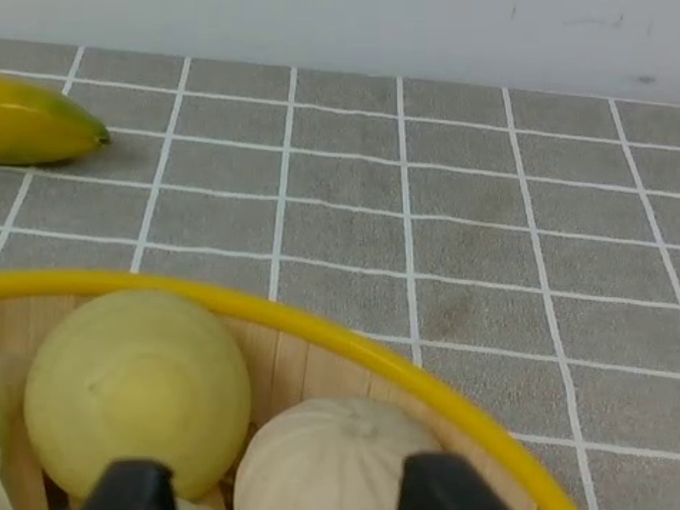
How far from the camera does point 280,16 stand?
21.80 inches

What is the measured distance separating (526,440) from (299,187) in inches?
5.75

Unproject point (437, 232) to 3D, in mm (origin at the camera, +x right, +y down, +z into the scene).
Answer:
(34, -8, 457)

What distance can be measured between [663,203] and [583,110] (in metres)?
0.075

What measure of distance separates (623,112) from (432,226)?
0.445 feet

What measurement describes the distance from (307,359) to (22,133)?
0.584 feet

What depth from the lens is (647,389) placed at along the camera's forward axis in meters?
0.396

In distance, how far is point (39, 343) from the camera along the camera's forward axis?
1.080 feet

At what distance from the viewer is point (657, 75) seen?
22.65 inches

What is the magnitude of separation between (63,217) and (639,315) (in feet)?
0.641

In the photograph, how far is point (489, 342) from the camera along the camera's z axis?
0.407 metres

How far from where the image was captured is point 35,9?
55.0 cm

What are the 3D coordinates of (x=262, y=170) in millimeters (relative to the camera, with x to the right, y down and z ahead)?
(-29, -32, 483)

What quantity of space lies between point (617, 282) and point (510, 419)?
87mm

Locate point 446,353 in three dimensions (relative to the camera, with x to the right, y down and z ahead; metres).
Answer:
(0.032, 0.030, 0.399)

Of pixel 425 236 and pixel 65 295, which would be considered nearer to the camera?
pixel 65 295

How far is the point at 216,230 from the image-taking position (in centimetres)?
44.5

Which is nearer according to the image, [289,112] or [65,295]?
[65,295]

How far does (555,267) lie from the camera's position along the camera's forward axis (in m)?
0.447

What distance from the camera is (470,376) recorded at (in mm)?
391
